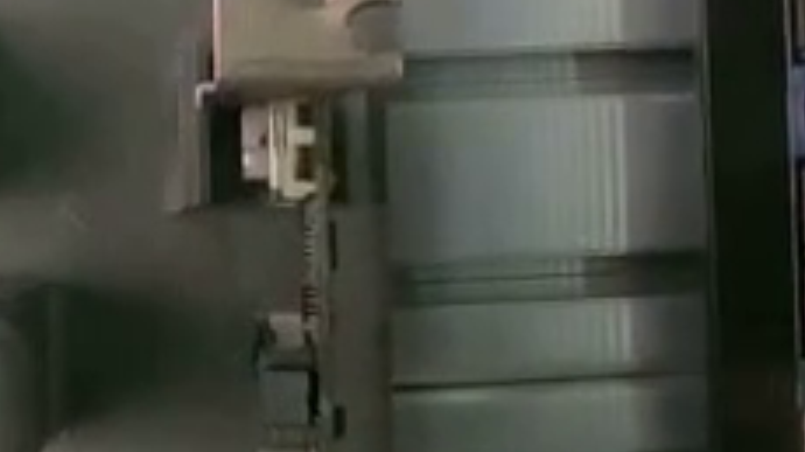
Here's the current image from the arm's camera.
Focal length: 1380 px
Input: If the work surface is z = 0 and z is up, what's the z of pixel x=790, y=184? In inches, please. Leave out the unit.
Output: 0.7
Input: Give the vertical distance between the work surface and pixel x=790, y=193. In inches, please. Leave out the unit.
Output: 0.7
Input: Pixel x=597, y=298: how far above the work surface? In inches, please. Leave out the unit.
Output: 0.0
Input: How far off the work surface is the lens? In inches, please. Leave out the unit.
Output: 10.4
